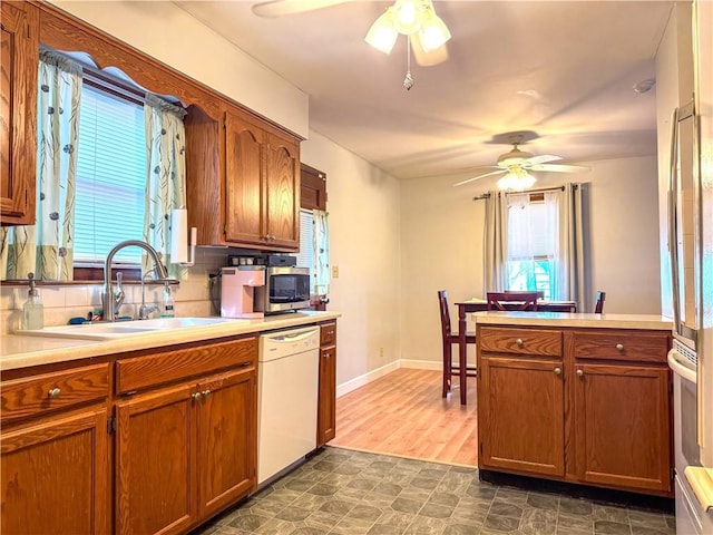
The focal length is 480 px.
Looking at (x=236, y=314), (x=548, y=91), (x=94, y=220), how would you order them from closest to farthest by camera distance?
1. (x=94, y=220)
2. (x=236, y=314)
3. (x=548, y=91)

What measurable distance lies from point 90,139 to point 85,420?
4.66 feet

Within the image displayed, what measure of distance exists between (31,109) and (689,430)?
95.4 inches

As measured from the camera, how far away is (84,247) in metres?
2.27

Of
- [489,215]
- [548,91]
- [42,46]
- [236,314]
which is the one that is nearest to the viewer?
[42,46]

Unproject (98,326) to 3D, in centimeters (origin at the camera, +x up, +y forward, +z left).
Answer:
(-25, 207, 112)

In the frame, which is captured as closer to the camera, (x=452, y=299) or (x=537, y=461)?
(x=537, y=461)

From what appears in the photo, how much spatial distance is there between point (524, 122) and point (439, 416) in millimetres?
2558

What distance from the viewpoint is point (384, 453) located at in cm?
309

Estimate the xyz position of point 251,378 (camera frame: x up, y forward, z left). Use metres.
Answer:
(-0.55, 2.36, 0.52)

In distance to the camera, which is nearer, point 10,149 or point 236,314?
point 10,149

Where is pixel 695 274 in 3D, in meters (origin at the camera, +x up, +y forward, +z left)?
(-0.02, 1.10, -0.78)

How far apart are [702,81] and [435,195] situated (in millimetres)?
5024

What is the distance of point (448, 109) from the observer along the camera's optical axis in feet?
12.2

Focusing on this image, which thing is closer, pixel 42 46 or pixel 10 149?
pixel 10 149

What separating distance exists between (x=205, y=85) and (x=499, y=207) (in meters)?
3.93

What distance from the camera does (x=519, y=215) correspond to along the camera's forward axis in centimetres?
552

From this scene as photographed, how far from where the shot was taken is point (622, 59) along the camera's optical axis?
9.46ft

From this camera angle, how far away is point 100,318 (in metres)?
2.19

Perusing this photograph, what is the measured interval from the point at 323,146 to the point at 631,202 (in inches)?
131

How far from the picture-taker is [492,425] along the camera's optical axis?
8.50 feet

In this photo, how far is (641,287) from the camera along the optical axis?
5.05 meters

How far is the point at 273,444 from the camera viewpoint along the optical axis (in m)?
2.53
